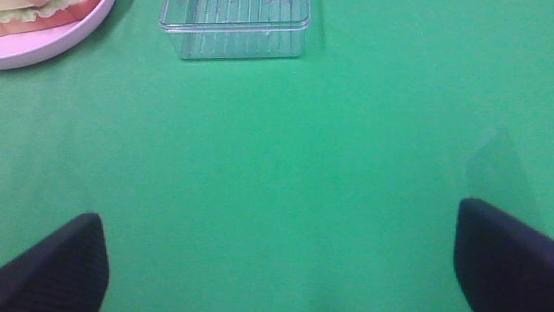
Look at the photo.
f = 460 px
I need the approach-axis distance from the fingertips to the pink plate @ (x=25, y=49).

346 mm

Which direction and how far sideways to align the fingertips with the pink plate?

Left by 232 mm

